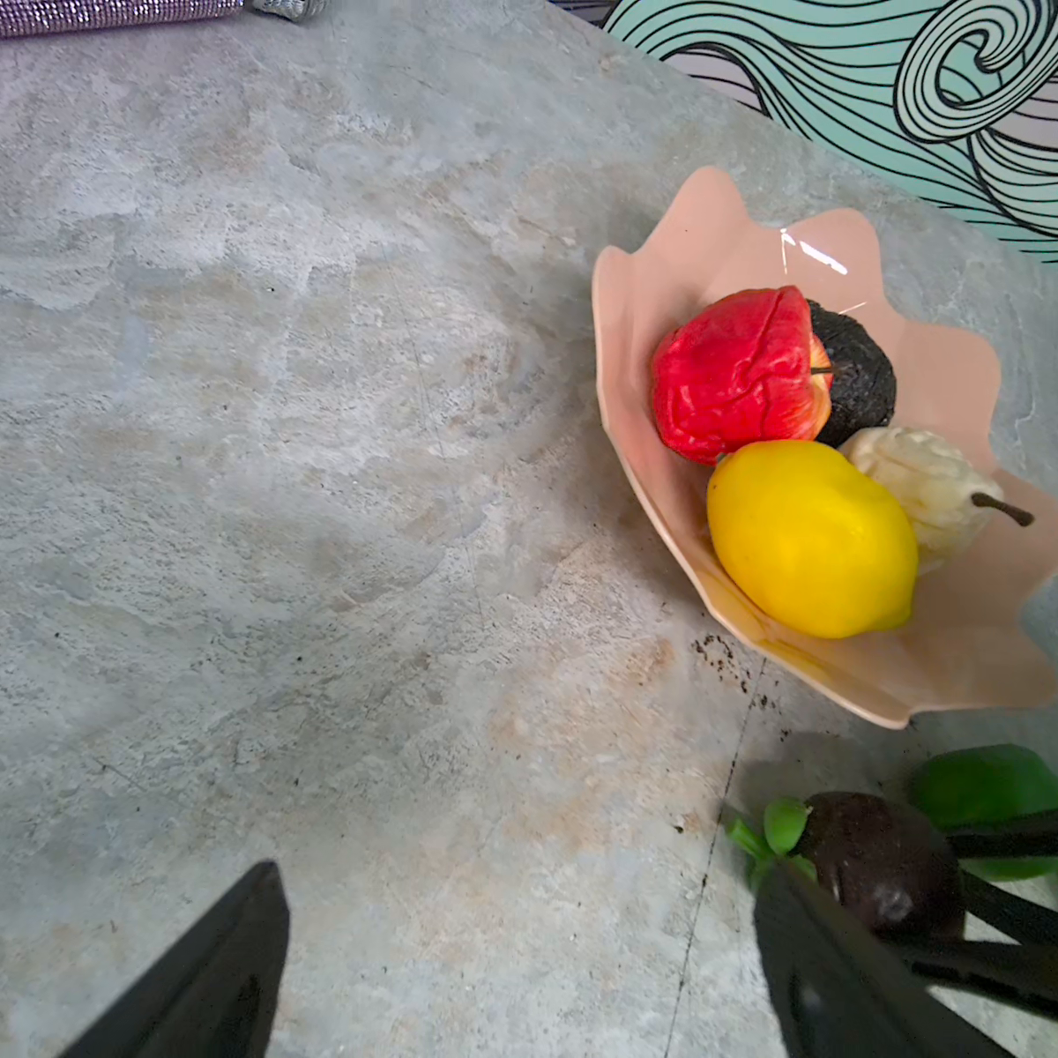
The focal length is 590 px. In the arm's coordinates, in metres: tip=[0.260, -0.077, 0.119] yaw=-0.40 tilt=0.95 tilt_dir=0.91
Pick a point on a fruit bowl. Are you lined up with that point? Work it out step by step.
Fruit bowl: pixel (960, 659)
Spot straight below the gripper: (394, 864)
Offset right in the image ≈ 0.224 m
Offset up in the image ≈ 0.070 m
Image right, in the arm's axes = (cos(yaw), sin(yaw)) = (cos(-0.40), sin(-0.40)) = (0.921, -0.389)
Image up, in the arm's axes = (-sin(yaw), cos(yaw)) = (0.389, 0.921)
Move = offset right · image right + offset up · image up = 0.224 · (0.921, -0.389) + 0.070 · (0.389, 0.921) = (0.234, -0.023) m
New position = tip + move = (0.260, -0.077) + (0.234, -0.023) = (0.494, -0.100) m
Length of the move = √(0.234² + (-0.023)²) = 0.235 m
Lined up (within 0.02 m)? 0.235 ≥ 0.02, so no
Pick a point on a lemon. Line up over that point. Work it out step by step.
Lemon: pixel (813, 534)
Spot straight below the gripper: (394, 864)
Offset right in the image ≈ 0.133 m
Offset up in the image ≈ 0.101 m
Image right, in the arm's axes = (cos(yaw), sin(yaw)) = (cos(-0.40), sin(-0.40)) = (0.921, -0.389)
Image up, in the arm's axes = (-sin(yaw), cos(yaw)) = (0.389, 0.921)
Move = offset right · image right + offset up · image up = 0.133 · (0.921, -0.389) + 0.101 · (0.389, 0.921) = (0.162, 0.041) m
New position = tip + move = (0.260, -0.077) + (0.162, 0.041) = (0.422, -0.036) m
Length of the move = √(0.162² + 0.041²) = 0.167 m
Lined up before the move (within 0.02 m)? 0.167 ≥ 0.02, so no
